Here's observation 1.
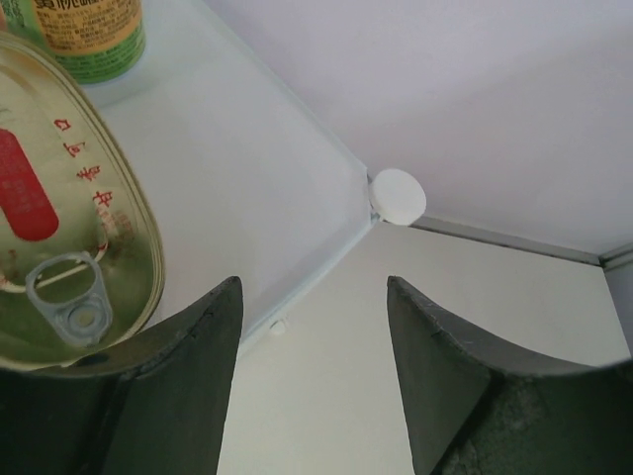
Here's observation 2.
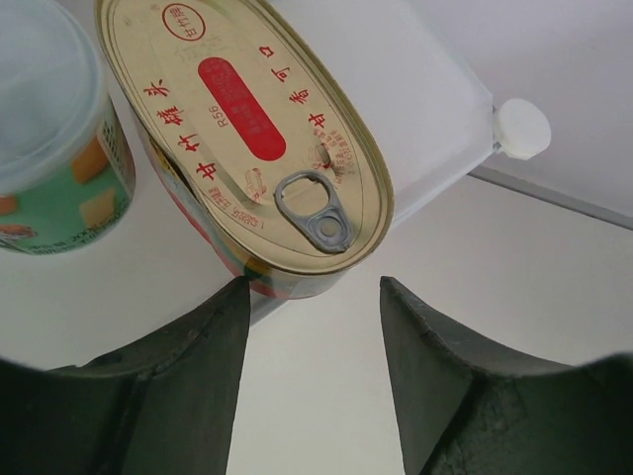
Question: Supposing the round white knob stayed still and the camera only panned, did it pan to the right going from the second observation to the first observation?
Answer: yes

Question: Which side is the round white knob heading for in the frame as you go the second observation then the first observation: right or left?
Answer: left

